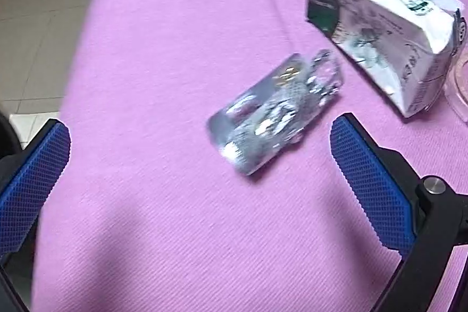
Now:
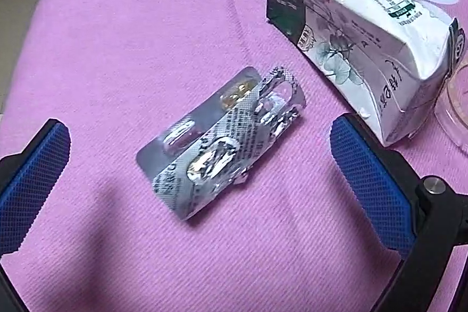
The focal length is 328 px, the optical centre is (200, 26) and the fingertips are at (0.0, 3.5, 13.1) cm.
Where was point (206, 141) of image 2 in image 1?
[271, 104]
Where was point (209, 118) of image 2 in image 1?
[265, 94]
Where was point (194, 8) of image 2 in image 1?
[242, 8]
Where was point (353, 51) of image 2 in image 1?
[380, 40]
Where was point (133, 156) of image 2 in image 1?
[201, 124]
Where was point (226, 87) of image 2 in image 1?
[277, 70]
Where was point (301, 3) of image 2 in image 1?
[337, 4]
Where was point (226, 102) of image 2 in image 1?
[279, 81]
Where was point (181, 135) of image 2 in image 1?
[243, 106]
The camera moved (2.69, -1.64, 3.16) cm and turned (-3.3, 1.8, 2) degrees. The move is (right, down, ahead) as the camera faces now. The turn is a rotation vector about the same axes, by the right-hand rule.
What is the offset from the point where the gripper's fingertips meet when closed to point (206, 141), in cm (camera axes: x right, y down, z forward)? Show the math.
Same point in image 1: (271, 104)
Lens distortion: small
Corrected for the turn = (271, 104) rotated by (3.3, -1.8, -2) degrees = (262, 82)
Shift in y = 82 − 141 = -59 px
Pixels from centre = 82 − 26 = 56 px
Depth = (focal length × move down − pixels from centre × move ahead) / shift = (328 × (-1.64) − 56 × 3.16) / (-59) = (-537.92 − 176.96) / (-59) = -714.88 / (-59) = 12.1 cm
Right of the camera ≈ 0.2 cm
Down from the camera ≈ 4.5 cm
Offset = (right, down, depth) − fingertips = (0.2, 4.5, 12.1) − (0.0, 3.5, 13.1) = (0.2, 1.0, -1.0) cm
Between the fingers? yes
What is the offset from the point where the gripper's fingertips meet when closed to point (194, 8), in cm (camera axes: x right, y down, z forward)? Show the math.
Same point in image 1: (242, 8)
Lens distortion: small
Corrected for the turn = (242, 8) rotated by (3.3, -1.8, -2) degrees = (231, -12)
Shift in x = 231 − 194 = 37 px
Pixels from centre = 231 − 200 = 31 px
Depth = (focal length × move right − pixels from centre × move ahead) / shift = (328 × 2.69 − 31 × 3.16) / 37 = (882.32 − 97.96) / 37 = 784.36 / 37 = 21.2 cm
Right of the camera = (x − centre x) × depth / focal length = (194 − 200) × 21.2 / 328 = -0.4 cm
Down from the camera = (y − centre y) × depth / focal length = (8 − 26) × 21.2 / 328 = -1.2 cm
Offset = (right, down, depth) − fingertips = (-0.4, -1.2, 21.2) − (0.0, 3.5, 13.1) = (-0.4, -4.7, 8.1) cm
Between the fingers? no
